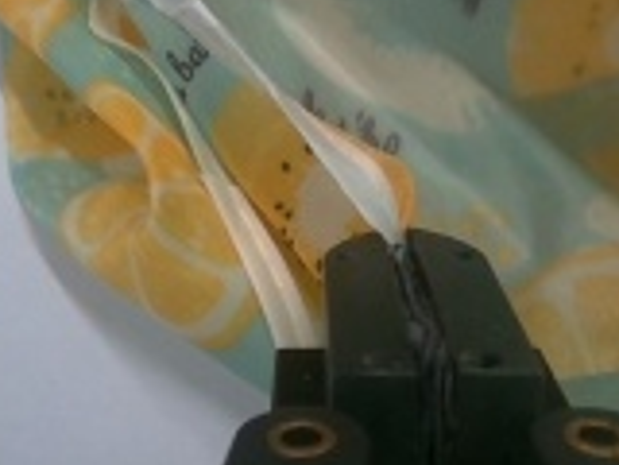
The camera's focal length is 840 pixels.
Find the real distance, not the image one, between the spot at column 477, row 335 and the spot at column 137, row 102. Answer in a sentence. In the real scene, the spot at column 477, row 335 and the spot at column 137, row 102 are separated by 3.3 inches, point to point.
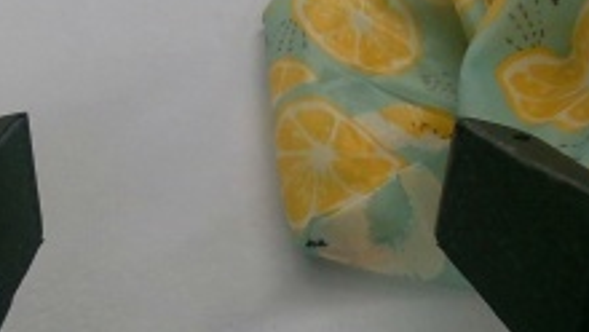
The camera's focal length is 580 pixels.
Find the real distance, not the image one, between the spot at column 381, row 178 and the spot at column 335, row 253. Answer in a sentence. In the real scene, the spot at column 381, row 178 and the spot at column 335, row 253 are separated by 1.0 inches, point to point.
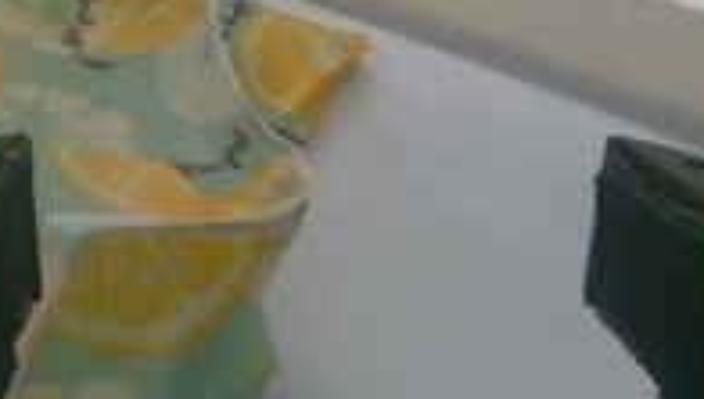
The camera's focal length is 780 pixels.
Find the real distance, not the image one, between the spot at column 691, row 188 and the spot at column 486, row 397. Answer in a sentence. In the real scene, the spot at column 691, row 188 and the spot at column 486, row 397 are separated by 4.9 inches, point to point.
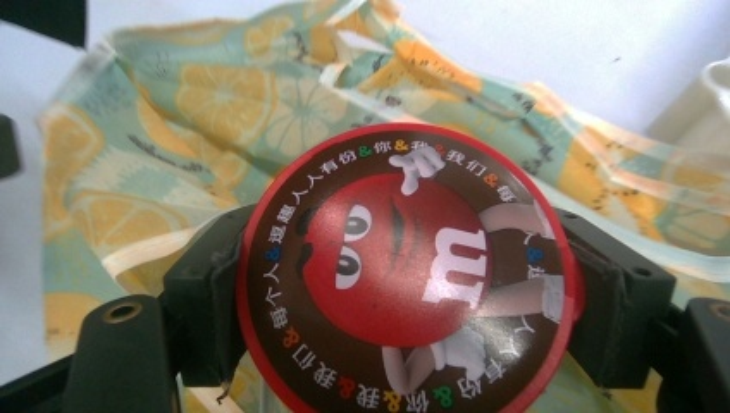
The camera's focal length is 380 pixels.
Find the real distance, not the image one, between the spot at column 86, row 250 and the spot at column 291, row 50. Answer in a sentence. In the real scene, the spot at column 86, row 250 and the spot at column 291, row 50 are separated by 5.0 inches, point to point.
